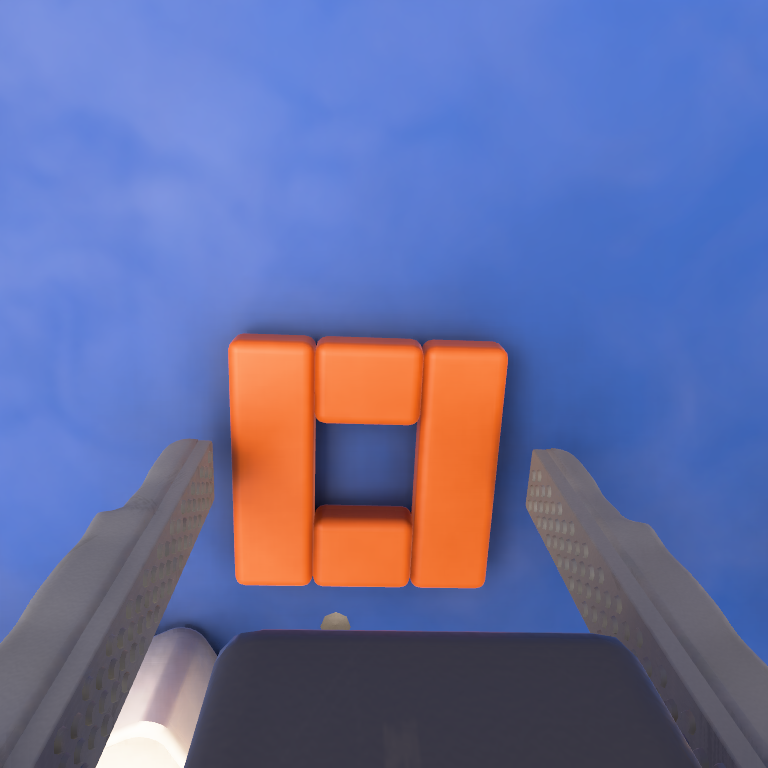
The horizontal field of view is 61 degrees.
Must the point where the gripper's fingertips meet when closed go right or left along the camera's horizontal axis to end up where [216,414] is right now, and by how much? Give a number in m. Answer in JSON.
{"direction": "left", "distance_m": 0.044}

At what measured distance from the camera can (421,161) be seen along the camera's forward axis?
161 millimetres

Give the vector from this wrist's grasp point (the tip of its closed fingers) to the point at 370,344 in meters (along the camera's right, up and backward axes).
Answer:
(-0.001, 0.033, 0.003)

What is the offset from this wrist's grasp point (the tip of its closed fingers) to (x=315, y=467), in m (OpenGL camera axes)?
(-0.017, -0.001, -0.018)

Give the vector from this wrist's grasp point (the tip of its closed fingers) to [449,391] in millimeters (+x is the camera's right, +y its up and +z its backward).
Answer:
(20, 21, 0)

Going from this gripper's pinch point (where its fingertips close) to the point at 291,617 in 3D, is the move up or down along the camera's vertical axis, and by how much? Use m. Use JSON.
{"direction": "down", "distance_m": 0.049}

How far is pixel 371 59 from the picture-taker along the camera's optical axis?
0.503 feet

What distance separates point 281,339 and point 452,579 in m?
0.083

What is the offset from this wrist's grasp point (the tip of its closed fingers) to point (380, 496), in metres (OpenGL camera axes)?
(0.002, -0.010, -0.022)

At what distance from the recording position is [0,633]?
0.198 m

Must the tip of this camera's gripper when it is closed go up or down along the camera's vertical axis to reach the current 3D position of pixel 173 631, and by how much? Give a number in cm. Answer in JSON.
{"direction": "down", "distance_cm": 5.1}

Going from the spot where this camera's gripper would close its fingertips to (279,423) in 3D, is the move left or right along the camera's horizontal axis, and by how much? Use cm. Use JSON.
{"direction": "left", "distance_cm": 2.4}

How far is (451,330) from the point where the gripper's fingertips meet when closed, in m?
0.044

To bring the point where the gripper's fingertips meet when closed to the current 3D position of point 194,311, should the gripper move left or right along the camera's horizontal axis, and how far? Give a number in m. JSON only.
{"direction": "left", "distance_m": 0.047}

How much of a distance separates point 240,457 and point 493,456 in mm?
67

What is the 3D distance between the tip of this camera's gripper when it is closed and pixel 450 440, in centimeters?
2.2

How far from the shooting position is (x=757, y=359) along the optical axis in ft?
0.591

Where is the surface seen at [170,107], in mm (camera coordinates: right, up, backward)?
(-51, 66, -155)

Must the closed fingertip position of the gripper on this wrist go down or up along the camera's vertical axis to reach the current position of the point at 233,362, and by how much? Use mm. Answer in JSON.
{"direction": "up", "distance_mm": 29}

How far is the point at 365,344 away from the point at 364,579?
0.223ft
